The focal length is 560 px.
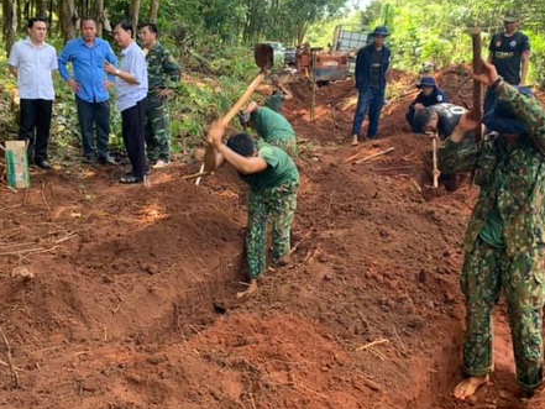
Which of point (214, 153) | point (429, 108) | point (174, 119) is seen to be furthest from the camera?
point (174, 119)

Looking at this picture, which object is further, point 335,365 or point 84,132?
point 84,132

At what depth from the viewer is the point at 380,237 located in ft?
18.0

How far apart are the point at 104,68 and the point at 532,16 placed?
12827 millimetres

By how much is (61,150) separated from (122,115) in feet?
4.43

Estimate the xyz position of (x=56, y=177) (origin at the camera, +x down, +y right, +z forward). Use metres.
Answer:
(-0.32, -2.56, 6.37)

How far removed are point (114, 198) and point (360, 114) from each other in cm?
509

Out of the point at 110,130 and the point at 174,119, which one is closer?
the point at 110,130

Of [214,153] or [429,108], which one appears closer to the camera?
[214,153]

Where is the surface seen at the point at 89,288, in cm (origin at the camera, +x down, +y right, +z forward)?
(64, -140, 417)

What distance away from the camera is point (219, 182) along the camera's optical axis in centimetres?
715

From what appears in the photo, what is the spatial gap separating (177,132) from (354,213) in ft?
13.0

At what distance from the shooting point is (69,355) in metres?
3.36

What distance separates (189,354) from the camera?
3.30 meters

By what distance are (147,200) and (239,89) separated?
830 centimetres

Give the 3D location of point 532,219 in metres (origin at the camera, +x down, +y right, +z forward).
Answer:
(0.08, 1.45, 3.32)

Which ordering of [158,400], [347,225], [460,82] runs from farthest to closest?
1. [460,82]
2. [347,225]
3. [158,400]

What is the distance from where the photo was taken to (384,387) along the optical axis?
136 inches

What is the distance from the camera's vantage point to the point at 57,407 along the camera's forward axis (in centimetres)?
271

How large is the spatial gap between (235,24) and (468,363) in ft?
68.2

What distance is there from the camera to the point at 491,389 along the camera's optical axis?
378 centimetres

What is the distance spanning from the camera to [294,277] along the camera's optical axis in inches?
180

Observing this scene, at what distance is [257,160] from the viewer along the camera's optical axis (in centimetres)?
444
